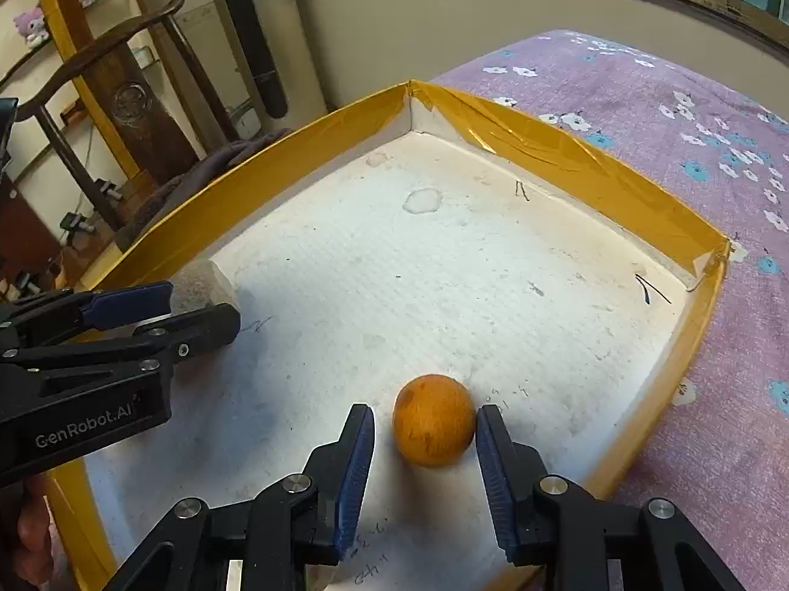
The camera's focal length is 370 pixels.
the small orange at (435,418) width across:
25mm
the small orange at (435,418) range from camera:
102mm
